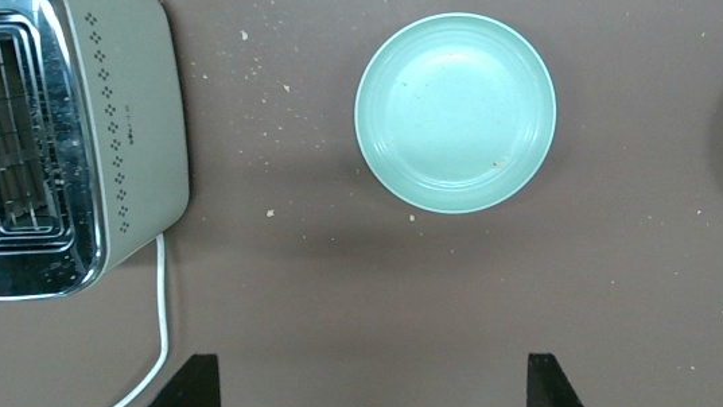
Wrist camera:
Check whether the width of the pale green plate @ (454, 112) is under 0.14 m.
no
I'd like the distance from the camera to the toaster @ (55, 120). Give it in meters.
The toaster @ (55, 120) sits about 0.351 m away.
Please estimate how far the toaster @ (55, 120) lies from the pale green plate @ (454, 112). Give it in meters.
~0.339 m
